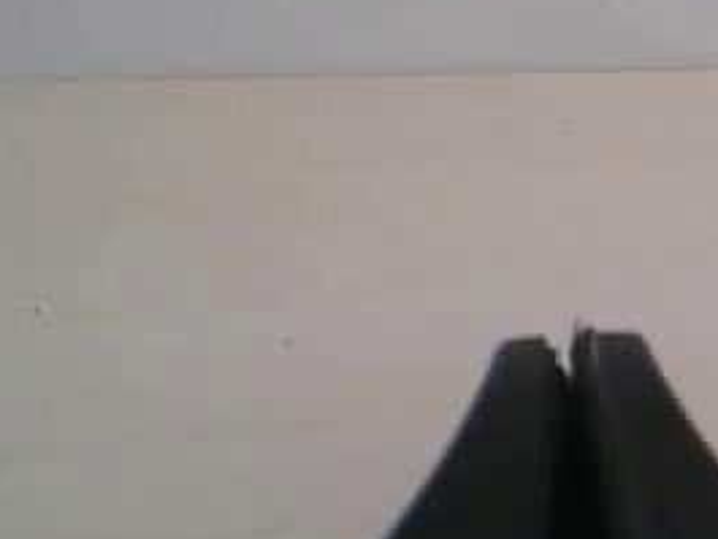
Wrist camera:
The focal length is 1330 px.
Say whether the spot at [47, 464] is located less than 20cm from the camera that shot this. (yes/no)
No.
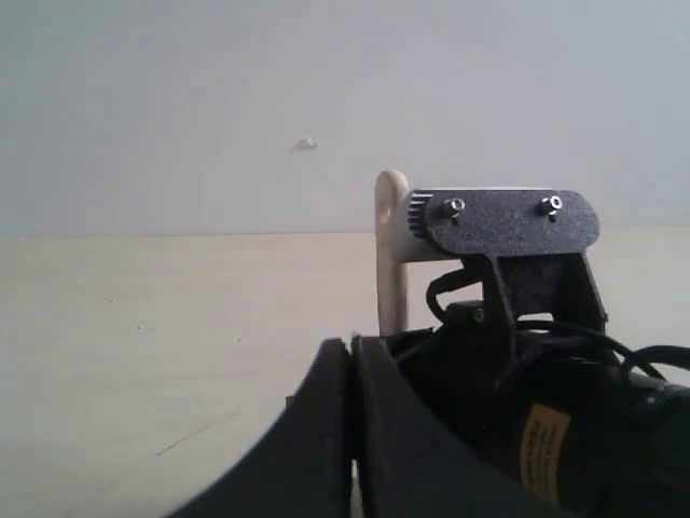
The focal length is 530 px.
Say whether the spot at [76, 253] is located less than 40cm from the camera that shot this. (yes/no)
No.
